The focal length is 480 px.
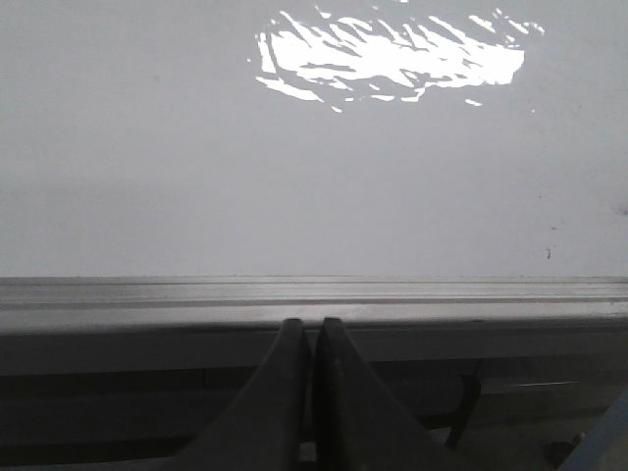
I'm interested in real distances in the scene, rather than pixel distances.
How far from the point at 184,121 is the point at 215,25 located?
0.05 metres

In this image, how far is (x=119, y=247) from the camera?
203mm

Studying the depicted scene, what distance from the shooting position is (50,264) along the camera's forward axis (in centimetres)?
19.6

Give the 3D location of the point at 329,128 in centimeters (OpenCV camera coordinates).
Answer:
(0.7, -4.4, 24.2)

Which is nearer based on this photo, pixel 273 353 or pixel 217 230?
pixel 273 353

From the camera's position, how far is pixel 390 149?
0.820 ft

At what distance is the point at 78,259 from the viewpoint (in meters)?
0.20

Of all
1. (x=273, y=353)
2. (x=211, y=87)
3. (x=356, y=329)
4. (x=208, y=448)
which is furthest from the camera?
(x=211, y=87)

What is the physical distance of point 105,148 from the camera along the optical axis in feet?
0.69

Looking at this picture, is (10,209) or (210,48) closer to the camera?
(10,209)

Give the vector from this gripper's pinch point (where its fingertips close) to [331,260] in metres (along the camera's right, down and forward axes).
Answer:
(0.008, -0.013, 0.106)

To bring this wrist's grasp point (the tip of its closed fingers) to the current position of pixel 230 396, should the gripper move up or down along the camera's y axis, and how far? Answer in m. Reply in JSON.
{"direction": "down", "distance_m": 0.050}

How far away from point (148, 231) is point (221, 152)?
0.05 metres

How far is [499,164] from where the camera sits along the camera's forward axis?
26.9cm

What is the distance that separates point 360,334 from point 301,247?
0.05 metres

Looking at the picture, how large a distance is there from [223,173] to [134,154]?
39mm

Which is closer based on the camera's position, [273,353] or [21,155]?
[273,353]

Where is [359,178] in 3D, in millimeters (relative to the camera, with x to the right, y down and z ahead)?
(22, -19, 240)

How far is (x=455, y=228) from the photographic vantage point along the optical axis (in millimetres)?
249

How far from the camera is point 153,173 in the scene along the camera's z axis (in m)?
0.21

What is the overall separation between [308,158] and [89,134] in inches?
3.84

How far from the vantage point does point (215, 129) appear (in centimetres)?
22.5

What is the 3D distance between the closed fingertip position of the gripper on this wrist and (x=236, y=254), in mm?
103

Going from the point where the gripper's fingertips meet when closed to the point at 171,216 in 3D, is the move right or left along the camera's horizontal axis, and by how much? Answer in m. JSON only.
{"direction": "left", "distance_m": 0.062}

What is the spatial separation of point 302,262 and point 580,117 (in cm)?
19.7

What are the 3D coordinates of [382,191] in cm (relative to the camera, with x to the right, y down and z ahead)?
(3.4, -1.2, 24.1)

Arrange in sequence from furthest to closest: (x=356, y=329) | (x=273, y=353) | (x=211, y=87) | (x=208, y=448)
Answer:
(x=211, y=87)
(x=356, y=329)
(x=273, y=353)
(x=208, y=448)
